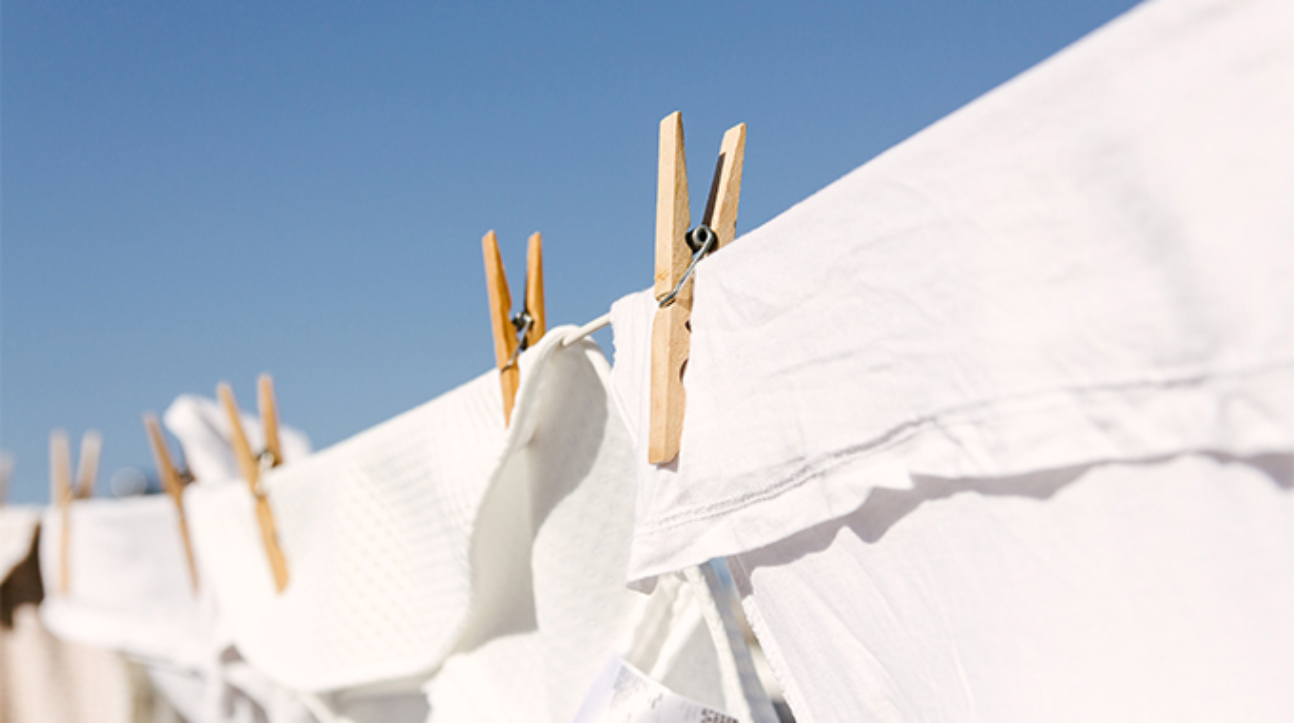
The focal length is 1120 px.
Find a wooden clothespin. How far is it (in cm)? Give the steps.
Pixel: (678, 273)
Endpoints: (655, 463), (682, 117)
Apparent size = √((682 − 655)² + (463 − 117)²) = 347 px
Physical size ≈ 7.1 cm
Depth = focal length × physical size / apparent size = 1120 × 7.1 / 347 = 22.9 cm
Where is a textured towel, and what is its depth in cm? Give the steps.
Pixel: (356, 547)
Endpoints: (238, 649), (501, 417)
Apparent size = √((501 − 238)² + (649 − 417)²) = 351 px
Physical size ≈ 11.7 cm
Depth = focal length × physical size / apparent size = 1120 × 11.7 / 351 = 37.3 cm
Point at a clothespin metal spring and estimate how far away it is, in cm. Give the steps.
Pixel: (699, 252)
Endpoints: (665, 307), (708, 227)
Apparent size = √((708 − 665)² + (307 − 227)²) = 91 px
Physical size ≈ 1.9 cm
Depth = focal length × physical size / apparent size = 1120 × 1.9 / 91 = 23.4 cm
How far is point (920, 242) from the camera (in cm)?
17.7
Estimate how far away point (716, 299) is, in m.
0.219
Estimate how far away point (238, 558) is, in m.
0.475
